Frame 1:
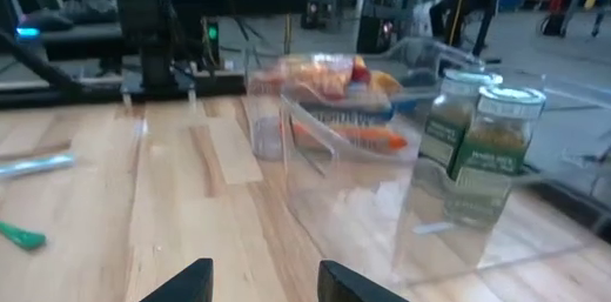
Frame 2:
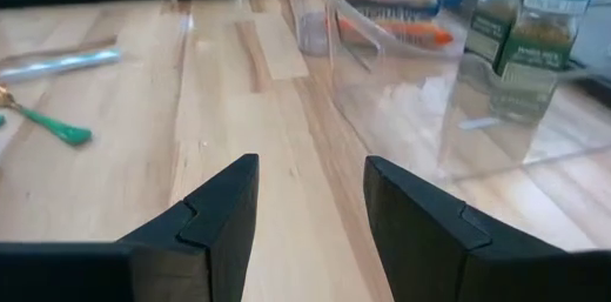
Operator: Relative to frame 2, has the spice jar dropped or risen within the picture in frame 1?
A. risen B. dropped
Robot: B
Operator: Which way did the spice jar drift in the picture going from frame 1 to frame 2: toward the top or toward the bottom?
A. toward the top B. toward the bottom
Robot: A
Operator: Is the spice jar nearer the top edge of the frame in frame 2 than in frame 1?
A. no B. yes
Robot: B
